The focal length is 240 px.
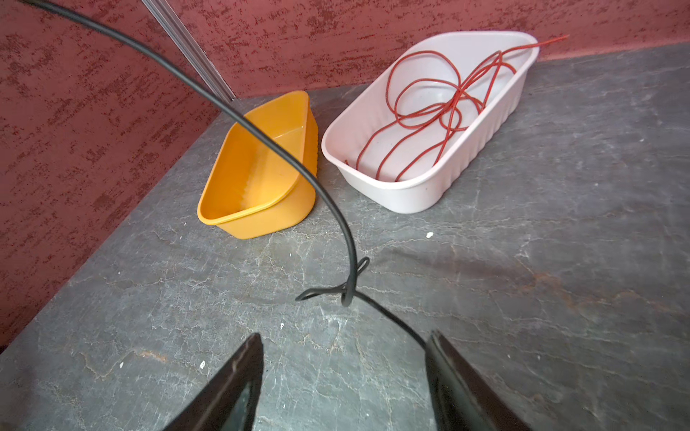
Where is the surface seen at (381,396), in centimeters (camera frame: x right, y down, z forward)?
(3.2, 14.1, 19.5)

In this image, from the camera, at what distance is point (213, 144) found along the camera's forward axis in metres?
0.602

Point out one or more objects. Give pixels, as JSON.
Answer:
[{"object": "black wire", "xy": [352, 257]}]

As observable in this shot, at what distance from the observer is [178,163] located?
62.3cm

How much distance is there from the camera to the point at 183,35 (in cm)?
63.5

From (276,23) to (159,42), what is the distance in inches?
13.88

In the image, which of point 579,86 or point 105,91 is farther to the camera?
point 105,91

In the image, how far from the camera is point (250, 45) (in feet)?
1.896

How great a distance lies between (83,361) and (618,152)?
696 mm

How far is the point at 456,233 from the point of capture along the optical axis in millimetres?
244

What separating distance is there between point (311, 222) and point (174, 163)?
1.890ft

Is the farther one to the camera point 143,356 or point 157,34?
point 157,34

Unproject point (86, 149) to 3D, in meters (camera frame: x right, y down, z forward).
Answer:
(-0.568, -0.124, 0.540)

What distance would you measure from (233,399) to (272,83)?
2.289 feet

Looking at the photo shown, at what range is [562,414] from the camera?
0.506 ft

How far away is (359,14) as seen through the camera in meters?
0.414

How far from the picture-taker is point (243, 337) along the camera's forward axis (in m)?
0.273

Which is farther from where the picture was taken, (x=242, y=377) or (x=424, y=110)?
(x=424, y=110)
